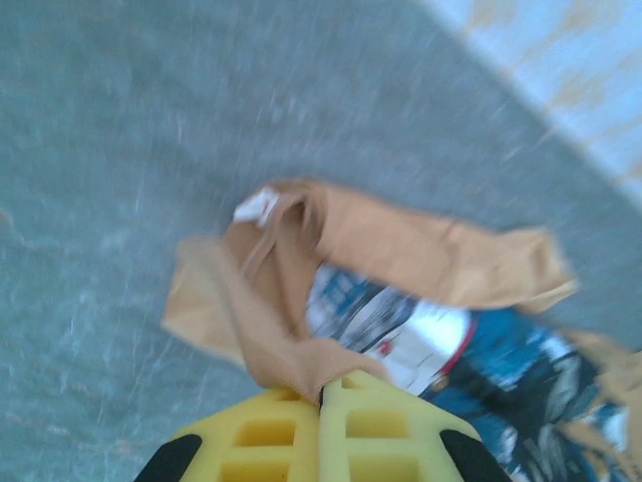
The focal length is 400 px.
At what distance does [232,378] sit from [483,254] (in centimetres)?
26.9

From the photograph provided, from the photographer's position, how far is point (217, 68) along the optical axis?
339 mm

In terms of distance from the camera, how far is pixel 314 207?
1.076ft

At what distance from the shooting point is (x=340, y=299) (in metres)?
0.341

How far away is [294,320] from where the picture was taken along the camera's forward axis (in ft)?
1.060

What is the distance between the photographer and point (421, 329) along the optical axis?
357mm

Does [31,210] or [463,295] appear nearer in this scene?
[31,210]

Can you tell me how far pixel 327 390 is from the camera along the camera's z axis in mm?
75

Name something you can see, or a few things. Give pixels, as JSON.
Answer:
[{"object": "orange t-shirt", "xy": [282, 332]}]

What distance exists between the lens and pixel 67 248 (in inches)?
10.85

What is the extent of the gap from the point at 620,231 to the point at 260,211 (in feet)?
1.507

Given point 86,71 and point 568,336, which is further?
point 568,336

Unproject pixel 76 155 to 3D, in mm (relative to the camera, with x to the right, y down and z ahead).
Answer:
(-176, -64, 288)

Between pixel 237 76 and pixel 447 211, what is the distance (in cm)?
23.9

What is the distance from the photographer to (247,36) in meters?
0.354

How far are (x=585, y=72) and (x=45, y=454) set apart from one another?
0.599 meters

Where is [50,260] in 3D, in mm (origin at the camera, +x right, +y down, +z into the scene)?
(-184, 13, 271)

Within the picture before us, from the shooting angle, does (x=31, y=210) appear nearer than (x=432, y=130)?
Yes
